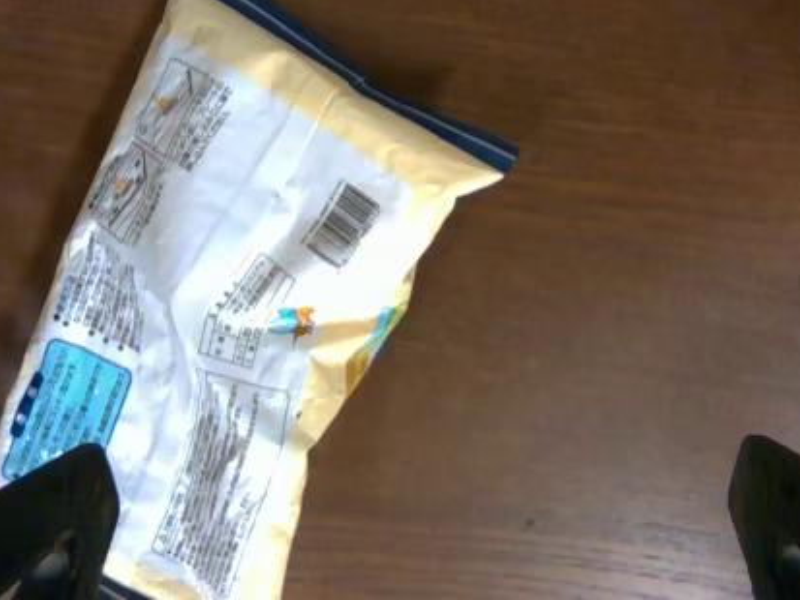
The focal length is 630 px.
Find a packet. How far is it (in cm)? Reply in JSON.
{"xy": [281, 180], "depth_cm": 20.6}
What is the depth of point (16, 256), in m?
0.254
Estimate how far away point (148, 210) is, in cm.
21.7
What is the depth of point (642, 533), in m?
0.262
